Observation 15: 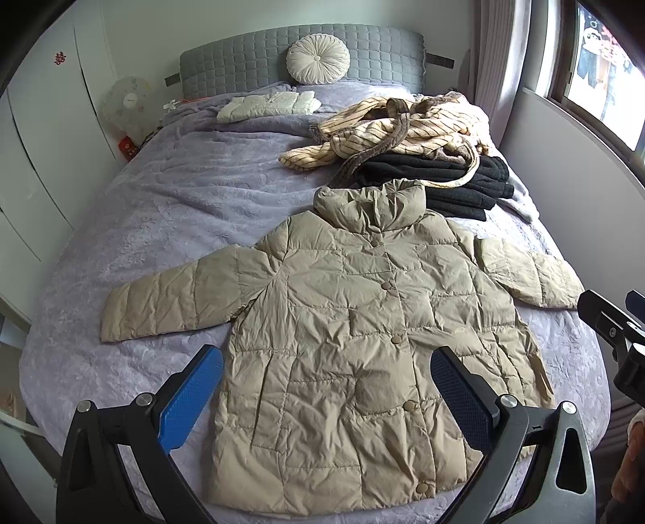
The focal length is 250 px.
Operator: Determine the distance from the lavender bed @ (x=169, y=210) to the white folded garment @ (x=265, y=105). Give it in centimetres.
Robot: 64 cm
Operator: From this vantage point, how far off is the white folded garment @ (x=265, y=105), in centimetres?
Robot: 89 cm
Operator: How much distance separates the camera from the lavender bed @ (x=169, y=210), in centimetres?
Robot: 63 cm
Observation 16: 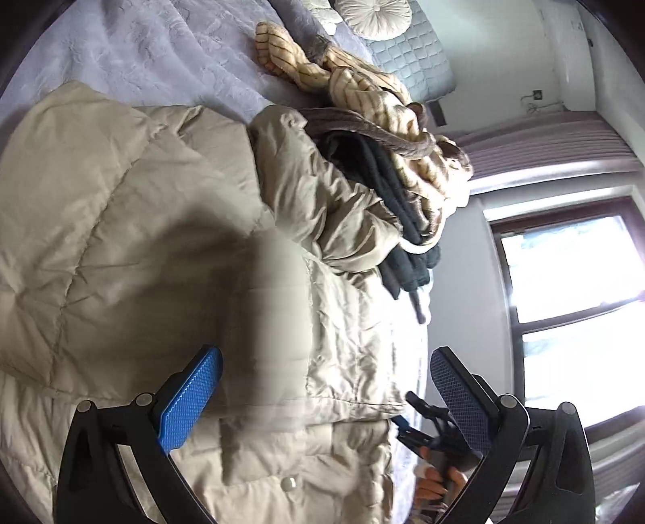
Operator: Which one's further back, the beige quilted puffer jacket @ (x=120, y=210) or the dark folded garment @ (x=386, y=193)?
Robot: The dark folded garment
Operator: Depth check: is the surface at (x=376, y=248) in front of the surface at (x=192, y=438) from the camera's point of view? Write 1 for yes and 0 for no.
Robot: 0
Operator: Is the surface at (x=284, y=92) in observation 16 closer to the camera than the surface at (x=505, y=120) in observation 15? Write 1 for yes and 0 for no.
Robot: 1
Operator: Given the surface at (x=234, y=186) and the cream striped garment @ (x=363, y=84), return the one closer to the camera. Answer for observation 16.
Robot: The surface at (x=234, y=186)
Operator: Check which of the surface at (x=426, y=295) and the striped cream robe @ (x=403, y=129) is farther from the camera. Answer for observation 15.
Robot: The striped cream robe @ (x=403, y=129)
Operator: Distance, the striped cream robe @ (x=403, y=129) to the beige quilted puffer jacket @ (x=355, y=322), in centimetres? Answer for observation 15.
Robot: 54 cm
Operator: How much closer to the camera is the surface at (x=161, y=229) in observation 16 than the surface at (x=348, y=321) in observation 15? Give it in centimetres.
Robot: 34 cm
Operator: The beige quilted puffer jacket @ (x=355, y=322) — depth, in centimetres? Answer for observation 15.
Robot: 45 cm
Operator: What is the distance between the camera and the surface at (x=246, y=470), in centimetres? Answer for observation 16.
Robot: 14 cm
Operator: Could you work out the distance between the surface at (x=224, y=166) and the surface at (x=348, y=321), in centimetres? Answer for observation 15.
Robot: 66 cm
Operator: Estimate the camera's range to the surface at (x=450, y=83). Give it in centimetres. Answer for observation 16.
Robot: 108 cm
